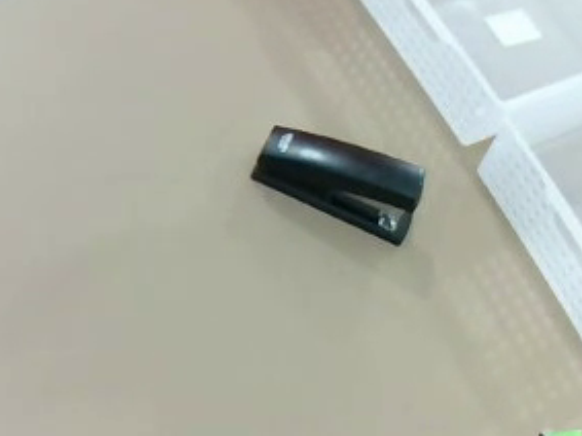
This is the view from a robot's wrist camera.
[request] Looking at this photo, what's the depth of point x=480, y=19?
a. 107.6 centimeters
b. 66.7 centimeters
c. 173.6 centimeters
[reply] b.
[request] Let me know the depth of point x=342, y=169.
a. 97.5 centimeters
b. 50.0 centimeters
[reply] b.
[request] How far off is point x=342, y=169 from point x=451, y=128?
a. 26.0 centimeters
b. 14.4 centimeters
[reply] b.
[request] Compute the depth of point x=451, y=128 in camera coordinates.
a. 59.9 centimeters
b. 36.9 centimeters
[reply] a.
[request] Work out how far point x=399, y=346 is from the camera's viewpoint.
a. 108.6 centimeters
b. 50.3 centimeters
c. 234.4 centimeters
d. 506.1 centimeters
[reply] b.
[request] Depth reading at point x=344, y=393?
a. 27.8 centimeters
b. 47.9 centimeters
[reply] b.
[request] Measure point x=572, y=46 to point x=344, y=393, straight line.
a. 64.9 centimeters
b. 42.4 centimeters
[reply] b.
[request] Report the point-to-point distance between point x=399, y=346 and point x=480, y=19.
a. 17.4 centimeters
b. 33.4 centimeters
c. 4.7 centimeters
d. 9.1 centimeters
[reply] b.
